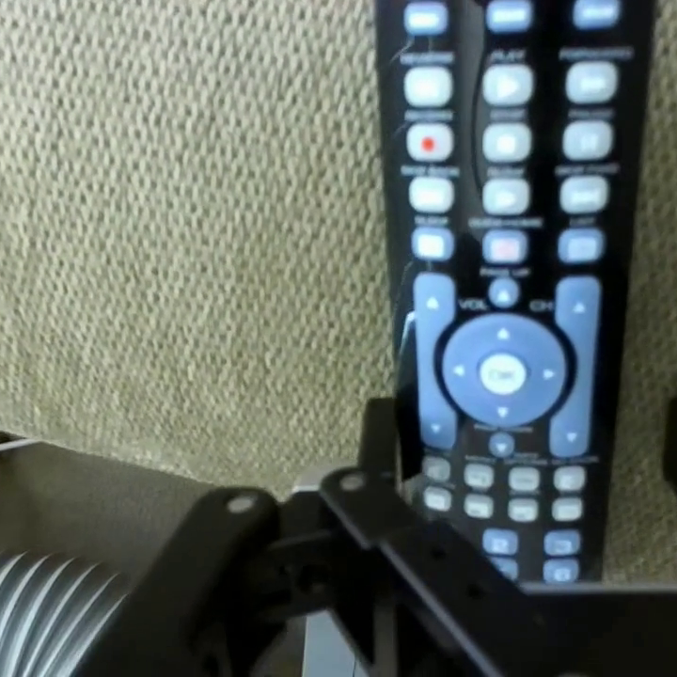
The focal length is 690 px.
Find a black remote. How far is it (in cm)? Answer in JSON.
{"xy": [513, 76], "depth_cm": 11.4}
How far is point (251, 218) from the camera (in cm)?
16.5
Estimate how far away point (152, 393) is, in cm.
19.2
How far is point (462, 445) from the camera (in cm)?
14.5
